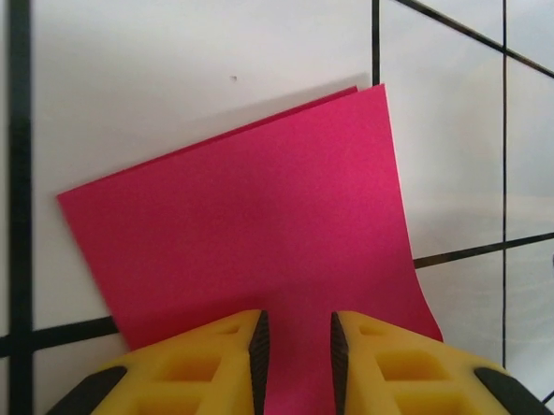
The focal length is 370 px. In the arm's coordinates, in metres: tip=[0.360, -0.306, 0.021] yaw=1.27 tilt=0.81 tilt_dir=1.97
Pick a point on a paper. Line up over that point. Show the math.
Paper: at (250, 219)
Going straight down, the gripper lands at: (274, 316)
Offset right in the picture ~ -0.007 m
Offset up in the picture ~ 0.027 m
Picture right, in the arm's axes = (cos(yaw), sin(yaw)) = (cos(1.27), sin(1.27)) = (0.296, 0.955)
Picture up, in the arm's axes = (-sin(yaw), cos(yaw)) = (-0.955, 0.296)
Move = offset right * picture right + offset up * picture up = -0.007 * (0.296, 0.955) + 0.027 * (-0.955, 0.296) = (-0.028, 0.001) m
New position = tip + move = (0.360, -0.306) + (-0.028, 0.001) = (0.332, -0.305) m
Distance to move = sqrt((-0.028)**2 + 0.001**2) = 0.028 m
Lined up to begin with (within 0.02 m)? 0.028 >= 0.02, so no
